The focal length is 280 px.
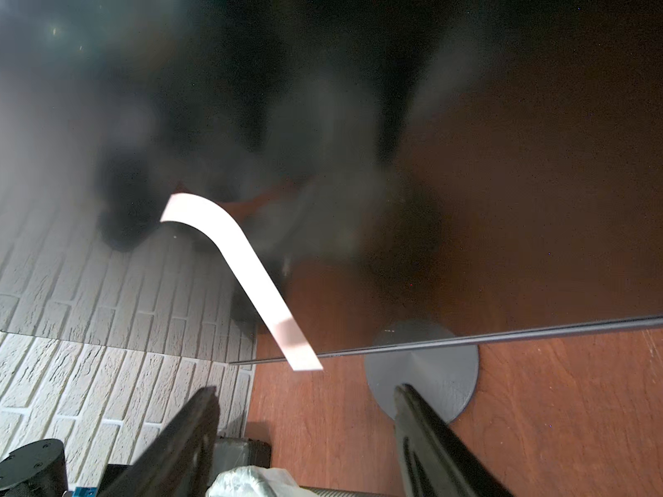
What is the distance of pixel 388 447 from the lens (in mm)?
443

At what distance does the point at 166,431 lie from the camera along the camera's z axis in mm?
70

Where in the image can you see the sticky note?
[248, 276]

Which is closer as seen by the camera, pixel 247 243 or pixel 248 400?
pixel 247 243

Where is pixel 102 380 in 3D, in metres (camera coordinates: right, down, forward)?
(-0.557, 0.299, 0.632)

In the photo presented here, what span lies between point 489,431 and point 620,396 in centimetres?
12.9

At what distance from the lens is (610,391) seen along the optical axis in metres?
0.30

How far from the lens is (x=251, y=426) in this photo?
2.438 feet

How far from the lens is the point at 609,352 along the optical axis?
30.5 cm

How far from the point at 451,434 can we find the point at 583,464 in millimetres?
335

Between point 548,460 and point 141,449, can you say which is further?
point 141,449

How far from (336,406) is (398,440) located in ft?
1.67

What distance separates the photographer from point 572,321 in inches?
7.47

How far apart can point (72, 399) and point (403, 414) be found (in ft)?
2.74

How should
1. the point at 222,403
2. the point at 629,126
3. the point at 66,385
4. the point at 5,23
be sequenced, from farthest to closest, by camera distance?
the point at 222,403 → the point at 66,385 → the point at 629,126 → the point at 5,23

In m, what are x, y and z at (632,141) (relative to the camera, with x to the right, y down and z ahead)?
(0.076, -0.026, 0.078)

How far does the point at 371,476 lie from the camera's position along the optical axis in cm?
44.8

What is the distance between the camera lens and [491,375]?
1.224 feet
